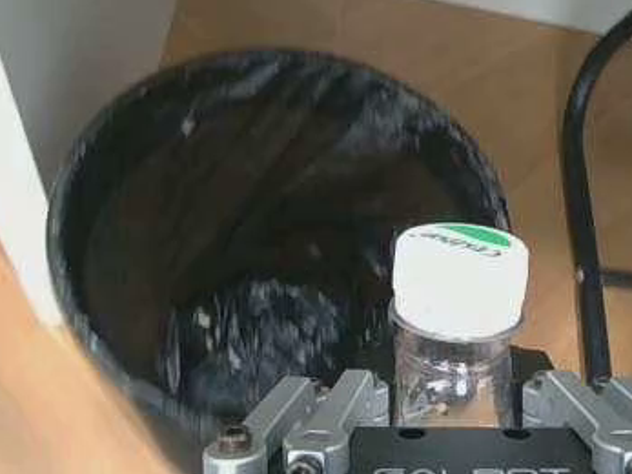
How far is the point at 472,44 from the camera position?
3.030ft

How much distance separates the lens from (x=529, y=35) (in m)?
0.943

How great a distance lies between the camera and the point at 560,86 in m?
0.900

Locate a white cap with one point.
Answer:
[458, 309]

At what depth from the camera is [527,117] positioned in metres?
0.871

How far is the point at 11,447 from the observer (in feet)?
2.076

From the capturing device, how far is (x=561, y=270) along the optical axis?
0.730 meters

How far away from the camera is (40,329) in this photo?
0.684m
